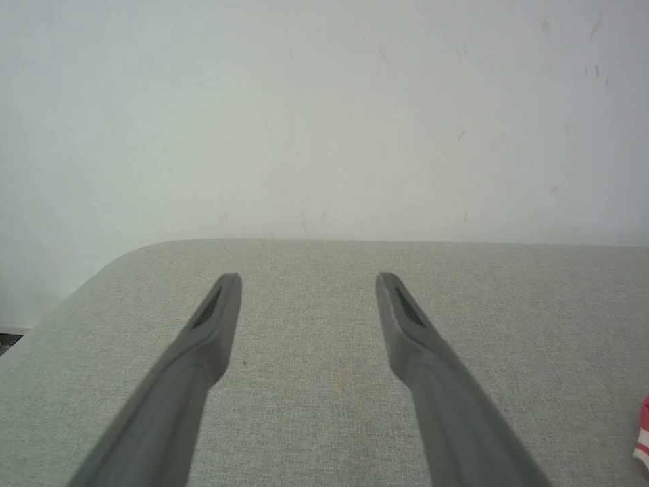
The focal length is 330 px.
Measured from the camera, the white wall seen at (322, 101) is 0.480 m away.
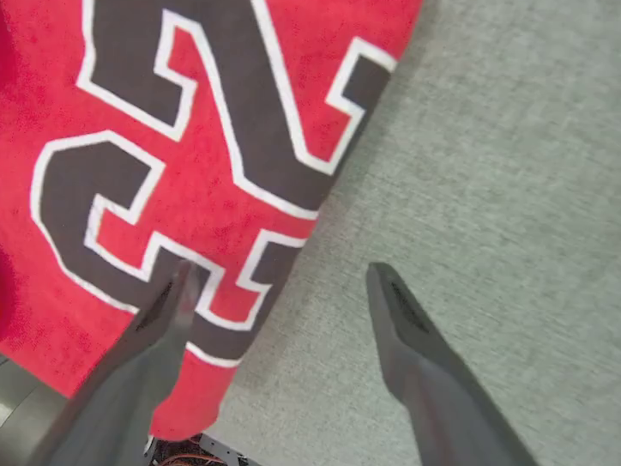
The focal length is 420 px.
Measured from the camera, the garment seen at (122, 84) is 0.096 m away.
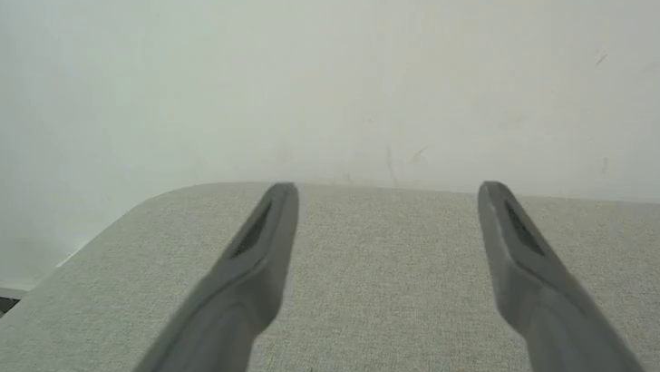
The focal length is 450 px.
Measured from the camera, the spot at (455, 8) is 0.459 m away.
